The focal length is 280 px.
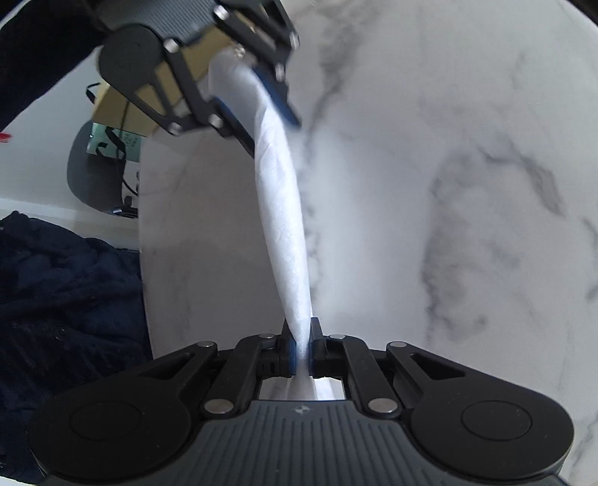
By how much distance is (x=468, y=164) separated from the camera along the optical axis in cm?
13.9

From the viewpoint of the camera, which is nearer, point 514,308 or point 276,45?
point 514,308

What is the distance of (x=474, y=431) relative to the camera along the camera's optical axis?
4.3 centimetres

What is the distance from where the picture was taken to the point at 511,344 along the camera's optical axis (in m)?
0.118

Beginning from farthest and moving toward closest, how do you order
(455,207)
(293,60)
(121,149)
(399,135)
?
(121,149)
(293,60)
(399,135)
(455,207)

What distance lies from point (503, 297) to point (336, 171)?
13.7 cm

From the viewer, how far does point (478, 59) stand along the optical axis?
0.420 ft

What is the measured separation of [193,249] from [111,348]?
170 millimetres

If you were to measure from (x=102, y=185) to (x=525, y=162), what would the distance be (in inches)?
42.86

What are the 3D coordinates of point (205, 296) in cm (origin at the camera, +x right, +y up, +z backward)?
(-9.5, -3.7, -26.3)

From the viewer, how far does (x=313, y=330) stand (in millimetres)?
119

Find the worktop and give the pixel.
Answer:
(449, 187)

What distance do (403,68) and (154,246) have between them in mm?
343

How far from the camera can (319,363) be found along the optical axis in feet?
0.317

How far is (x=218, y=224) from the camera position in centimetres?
25.8

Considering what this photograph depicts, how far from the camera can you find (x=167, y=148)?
0.342 meters

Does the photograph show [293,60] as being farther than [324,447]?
Yes

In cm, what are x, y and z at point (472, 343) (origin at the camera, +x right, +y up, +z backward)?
(9.7, -4.8, -13.2)

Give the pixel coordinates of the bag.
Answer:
(282, 202)
